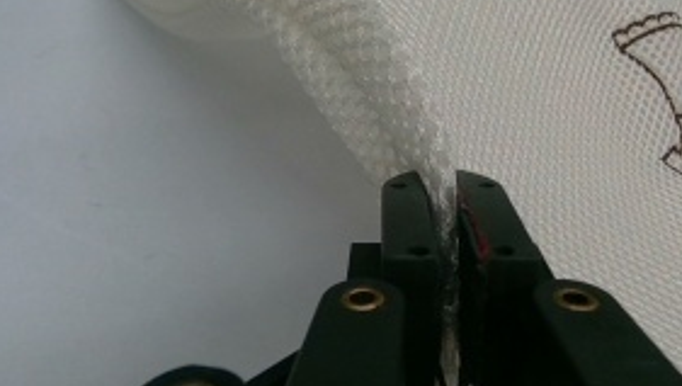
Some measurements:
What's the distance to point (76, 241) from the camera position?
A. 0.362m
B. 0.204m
B. 0.204m
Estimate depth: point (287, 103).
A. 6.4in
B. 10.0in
B. 10.0in
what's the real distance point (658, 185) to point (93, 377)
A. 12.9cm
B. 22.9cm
B. 22.9cm
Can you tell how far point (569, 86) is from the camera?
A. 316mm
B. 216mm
B. 216mm
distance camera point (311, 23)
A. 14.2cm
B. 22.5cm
A. 14.2cm
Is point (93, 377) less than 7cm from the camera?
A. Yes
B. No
B. No
